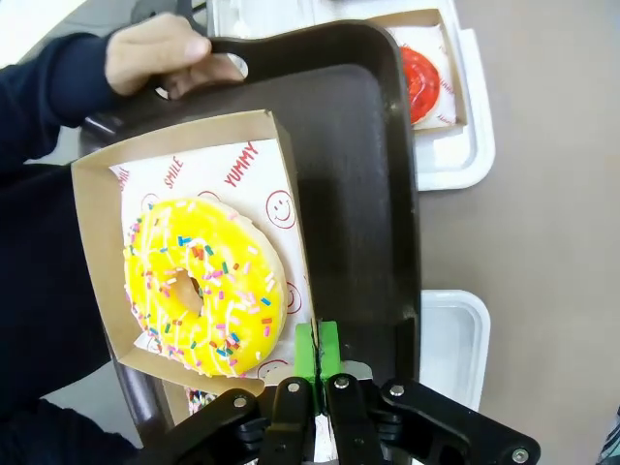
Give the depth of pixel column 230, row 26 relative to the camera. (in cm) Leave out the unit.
40.8
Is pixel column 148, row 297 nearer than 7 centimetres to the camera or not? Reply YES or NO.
NO
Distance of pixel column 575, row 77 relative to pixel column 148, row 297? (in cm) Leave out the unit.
47.2
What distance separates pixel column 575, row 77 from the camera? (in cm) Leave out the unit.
29.7
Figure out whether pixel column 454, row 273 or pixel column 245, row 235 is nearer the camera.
pixel column 245, row 235
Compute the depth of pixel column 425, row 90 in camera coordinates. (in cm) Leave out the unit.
33.4
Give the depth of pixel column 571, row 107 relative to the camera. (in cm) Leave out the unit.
30.7
